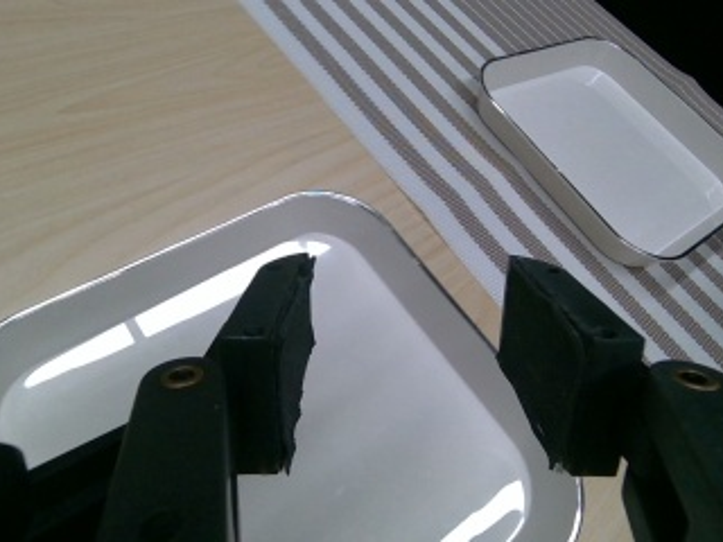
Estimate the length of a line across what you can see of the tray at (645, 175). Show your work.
Actual size ≈ 15.7 cm
Edges: (522, 54), (705, 238)
Apparent size = √((705 − 522)² + (238 − 54)²) = 260 px
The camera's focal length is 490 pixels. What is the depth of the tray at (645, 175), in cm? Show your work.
Depth = focal length × actual size ÷ apparent size = 490 × 15.7 ÷ 260 = 29.6 cm
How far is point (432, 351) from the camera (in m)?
0.19
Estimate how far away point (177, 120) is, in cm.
22.6
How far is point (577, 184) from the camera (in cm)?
28.1
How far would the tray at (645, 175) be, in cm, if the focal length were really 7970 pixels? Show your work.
Depth = focal length × actual size ÷ apparent size = 7970 × 15.7 ÷ 260 = 481.3 cm
